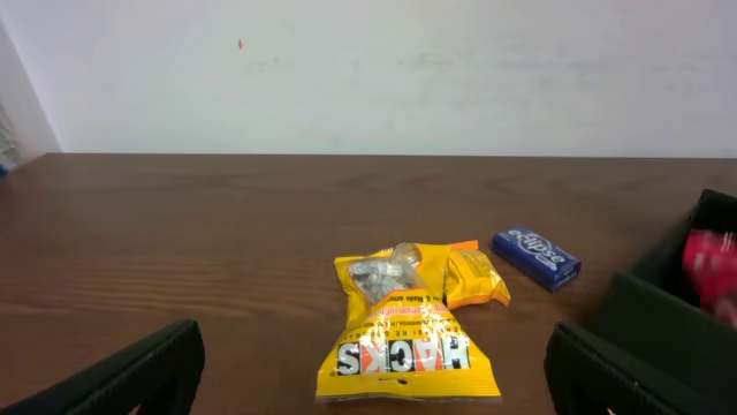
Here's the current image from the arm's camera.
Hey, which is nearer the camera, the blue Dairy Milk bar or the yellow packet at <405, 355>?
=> the yellow packet
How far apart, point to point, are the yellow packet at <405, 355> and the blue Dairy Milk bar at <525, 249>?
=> 17.9 centimeters
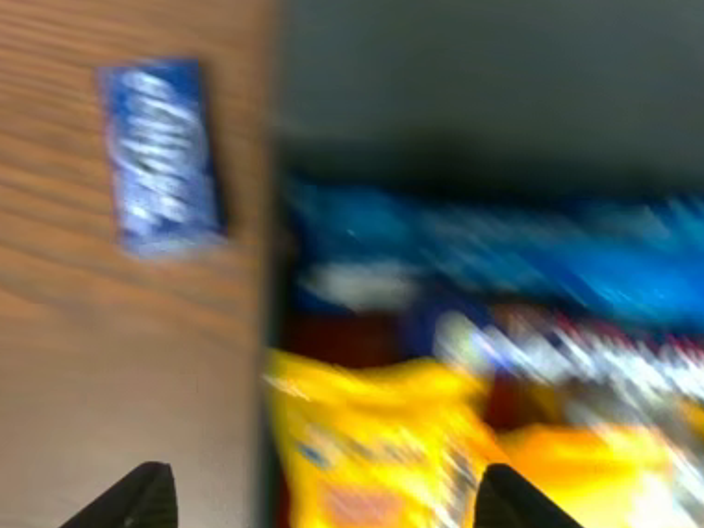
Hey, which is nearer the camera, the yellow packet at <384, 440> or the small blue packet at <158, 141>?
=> the yellow packet
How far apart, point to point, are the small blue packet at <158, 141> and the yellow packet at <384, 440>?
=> 14.3 centimeters
